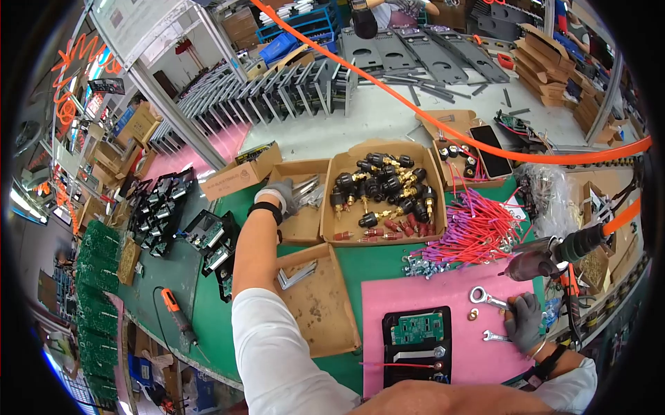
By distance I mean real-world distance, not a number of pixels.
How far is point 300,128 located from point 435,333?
2.361 ft

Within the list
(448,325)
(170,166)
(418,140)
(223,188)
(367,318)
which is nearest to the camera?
(448,325)

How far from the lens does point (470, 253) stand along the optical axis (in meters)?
0.360

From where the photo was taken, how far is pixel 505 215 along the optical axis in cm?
35.4

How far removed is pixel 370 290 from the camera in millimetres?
396

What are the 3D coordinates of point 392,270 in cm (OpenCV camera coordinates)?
(11.7, 13.6, 40.2)

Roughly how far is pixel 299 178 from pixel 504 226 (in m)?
0.527

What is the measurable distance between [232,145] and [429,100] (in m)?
0.879

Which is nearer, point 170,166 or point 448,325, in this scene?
point 448,325

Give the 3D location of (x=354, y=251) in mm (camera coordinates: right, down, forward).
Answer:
(43, 104, 448)

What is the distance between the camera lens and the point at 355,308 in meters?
0.389

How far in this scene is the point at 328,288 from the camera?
422 mm

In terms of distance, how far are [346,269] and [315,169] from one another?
0.859 ft

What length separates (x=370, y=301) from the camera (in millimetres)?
384

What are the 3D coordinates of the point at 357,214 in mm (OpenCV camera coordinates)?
(54, 25, 485)

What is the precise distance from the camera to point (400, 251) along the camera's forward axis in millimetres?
419

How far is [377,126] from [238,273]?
1.853 ft

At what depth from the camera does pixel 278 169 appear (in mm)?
582

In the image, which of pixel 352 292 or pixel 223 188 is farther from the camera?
pixel 223 188

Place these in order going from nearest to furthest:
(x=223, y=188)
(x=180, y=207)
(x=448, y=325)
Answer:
(x=448, y=325)
(x=223, y=188)
(x=180, y=207)

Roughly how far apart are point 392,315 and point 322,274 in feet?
0.566

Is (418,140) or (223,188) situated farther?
(418,140)

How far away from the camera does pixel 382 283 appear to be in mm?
397
